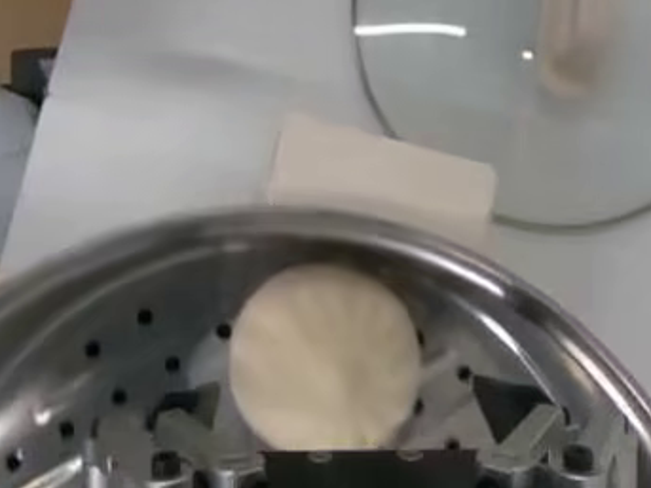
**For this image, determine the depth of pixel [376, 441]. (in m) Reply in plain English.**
About 0.225 m from the camera.

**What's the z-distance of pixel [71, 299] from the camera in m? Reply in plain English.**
Close to 0.248 m.

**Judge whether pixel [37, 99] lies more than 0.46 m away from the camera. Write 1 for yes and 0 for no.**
1

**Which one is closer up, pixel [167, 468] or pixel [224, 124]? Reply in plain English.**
That would be pixel [167, 468].

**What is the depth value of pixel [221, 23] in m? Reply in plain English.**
It's roughly 0.419 m from the lens.

